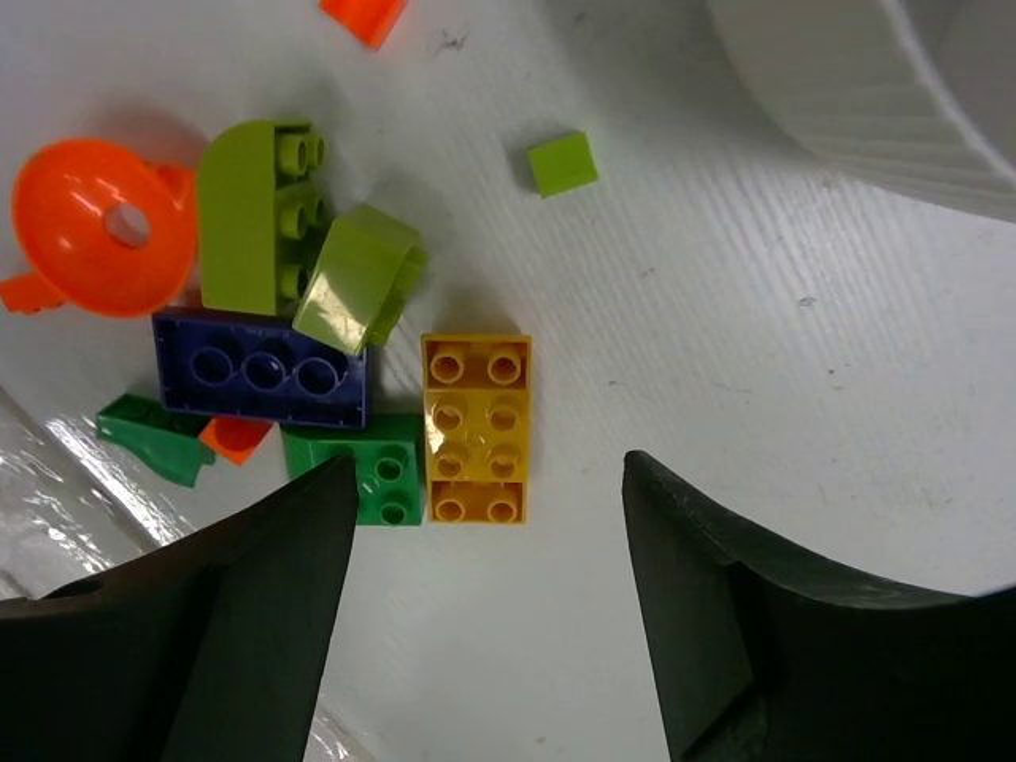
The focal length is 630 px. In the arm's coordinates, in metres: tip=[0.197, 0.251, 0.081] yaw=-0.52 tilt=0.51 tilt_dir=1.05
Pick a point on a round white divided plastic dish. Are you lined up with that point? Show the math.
Round white divided plastic dish: pixel (891, 88)
Going straight down, the gripper lands at: (493, 406)
Offset right in the picture ~ 0.060 m
Offset up in the picture ~ 0.078 m
Picture right, in the arm's axes = (cos(yaw), sin(yaw)) = (cos(-0.52), sin(-0.52)) = (0.868, -0.497)
Picture up, in the arm's axes = (-sin(yaw), cos(yaw)) = (0.497, 0.868)
Move = offset right * picture right + offset up * picture up = 0.060 * (0.868, -0.497) + 0.078 * (0.497, 0.868) = (0.091, 0.038) m
Goal = tip + move = (0.197, 0.251) + (0.091, 0.038) = (0.288, 0.289) m
Length of the move = sqrt(0.091**2 + 0.038**2) = 0.099 m
Lined up (within 0.02 m)? 0.099 >= 0.02, so no
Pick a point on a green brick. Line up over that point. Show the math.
Green brick: pixel (562, 165)
Going straight down, the gripper lands at: (493, 406)
Offset right in the picture ~ 0.019 m
Offset up in the picture ~ 0.065 m
Picture right, in the arm's axes = (cos(yaw), sin(yaw)) = (cos(-0.52), sin(-0.52)) = (0.868, -0.497)
Picture up, in the arm's axes = (-sin(yaw), cos(yaw)) = (0.497, 0.868)
Move = offset right * picture right + offset up * picture up = 0.019 * (0.868, -0.497) + 0.065 * (0.497, 0.868) = (0.049, 0.047) m
Goal = tip + move = (0.197, 0.251) + (0.049, 0.047) = (0.246, 0.298) m
Length of the move = sqrt(0.049**2 + 0.047**2) = 0.068 m
Lined up before the move (within 0.02 m)? 0.068 >= 0.02, so no
